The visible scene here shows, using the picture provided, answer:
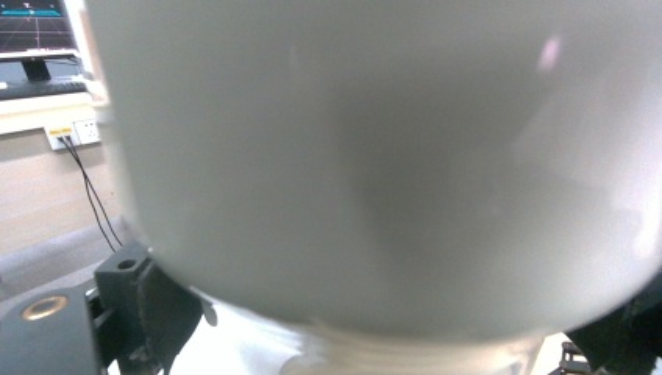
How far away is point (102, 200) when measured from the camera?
142.9 cm

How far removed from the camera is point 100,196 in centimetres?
142.1

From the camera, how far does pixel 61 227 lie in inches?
53.83

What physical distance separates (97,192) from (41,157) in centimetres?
23.6

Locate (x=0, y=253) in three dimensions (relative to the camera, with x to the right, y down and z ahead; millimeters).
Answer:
(-1245, 249, 1270)

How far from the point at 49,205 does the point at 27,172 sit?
0.493 ft

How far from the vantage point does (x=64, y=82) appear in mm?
1483

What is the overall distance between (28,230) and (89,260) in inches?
10.41

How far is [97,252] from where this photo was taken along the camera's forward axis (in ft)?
4.92

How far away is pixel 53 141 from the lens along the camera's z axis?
1.25 m

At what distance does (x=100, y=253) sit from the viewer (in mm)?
1513

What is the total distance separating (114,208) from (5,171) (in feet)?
1.26

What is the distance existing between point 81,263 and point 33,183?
414 mm

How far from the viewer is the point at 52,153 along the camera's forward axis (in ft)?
4.12

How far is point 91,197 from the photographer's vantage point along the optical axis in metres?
1.40

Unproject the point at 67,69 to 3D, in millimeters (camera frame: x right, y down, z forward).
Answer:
(-1242, -558, 1584)

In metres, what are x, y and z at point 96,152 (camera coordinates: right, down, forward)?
(-0.947, -0.143, 1.354)

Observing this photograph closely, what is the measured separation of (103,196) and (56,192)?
0.16 m
